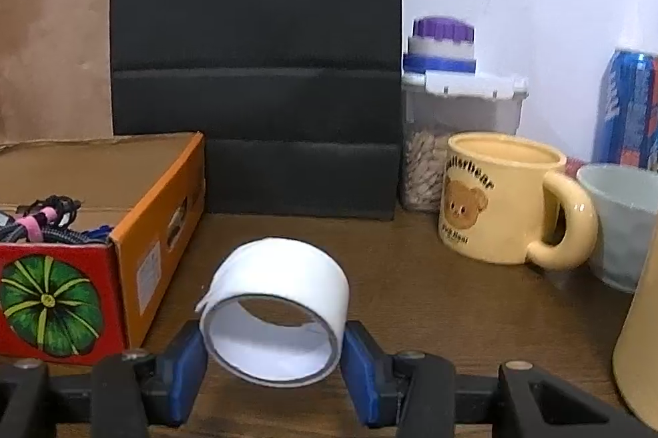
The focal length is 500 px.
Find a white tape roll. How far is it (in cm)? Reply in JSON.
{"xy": [287, 275], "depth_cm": 13.1}
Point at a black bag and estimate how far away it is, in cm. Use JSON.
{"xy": [257, 35], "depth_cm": 39.0}
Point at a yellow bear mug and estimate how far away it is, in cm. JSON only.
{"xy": [507, 208], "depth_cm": 32.0}
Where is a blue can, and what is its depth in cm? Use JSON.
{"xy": [630, 108], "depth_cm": 40.8}
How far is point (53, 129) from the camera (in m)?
0.48
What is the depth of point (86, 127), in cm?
47.7
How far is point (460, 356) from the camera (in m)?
0.24
